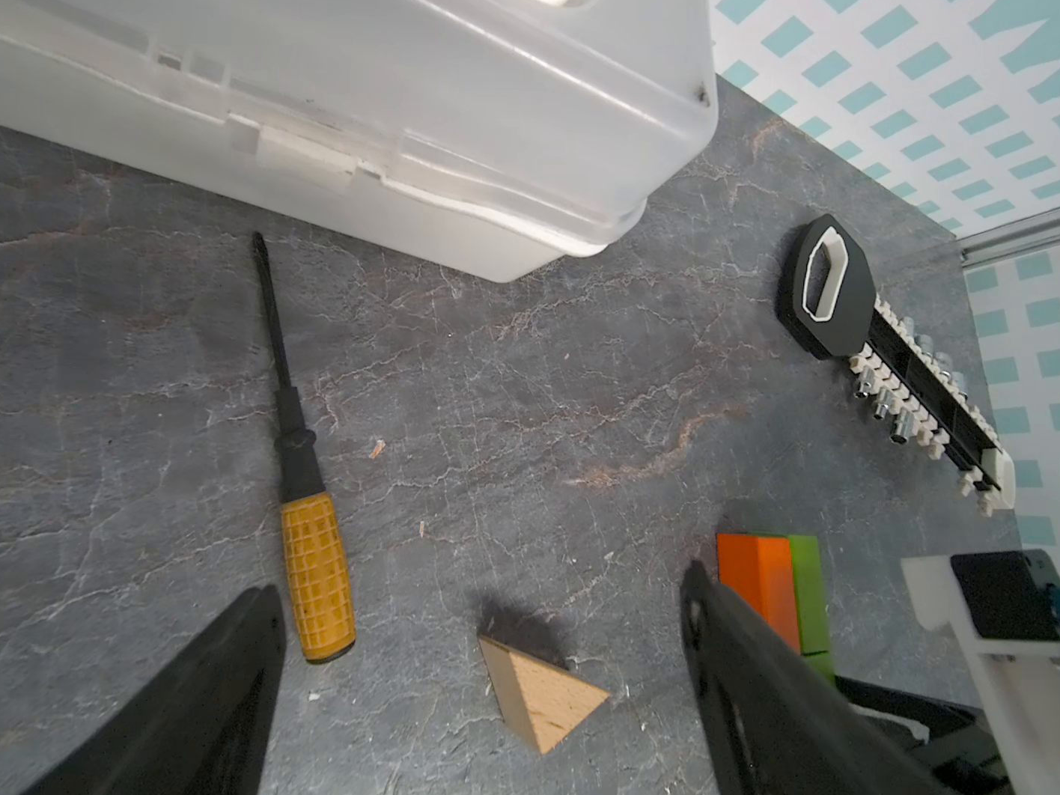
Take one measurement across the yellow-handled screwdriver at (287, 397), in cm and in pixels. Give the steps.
Real size ≈ 16.1 cm
Opposite edges: (259, 234), (332, 658)
Size in the image = √((332 - 259)² + (658 - 234)²) = 430 px
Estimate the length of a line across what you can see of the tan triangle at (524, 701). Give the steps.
Real size ≈ 3.3 cm
Opposite edges: (510, 728), (546, 662)
Size in the image = √((546 - 510)² + (728 - 662)²) = 75 px
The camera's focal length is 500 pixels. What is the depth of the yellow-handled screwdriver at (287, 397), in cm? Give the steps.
Distance from the camera = focal length · real size / size in the image = 500 · 16.1 / 430 = 18.7 cm
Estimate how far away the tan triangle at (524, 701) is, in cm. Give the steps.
Distance from the camera = focal length · real size / size in the image = 500 · 3.3 / 75 = 22.0 cm
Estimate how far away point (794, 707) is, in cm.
6.5
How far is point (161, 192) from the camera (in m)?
0.21
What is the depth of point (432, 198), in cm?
18.4
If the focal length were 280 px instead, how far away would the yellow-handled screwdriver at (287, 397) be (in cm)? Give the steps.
Distance from the camera = focal length · real size / size in the image = 280 · 16.1 / 430 = 10.5 cm
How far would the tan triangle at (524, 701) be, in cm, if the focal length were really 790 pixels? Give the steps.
Distance from the camera = focal length · real size / size in the image = 790 · 3.3 / 75 = 34.8 cm
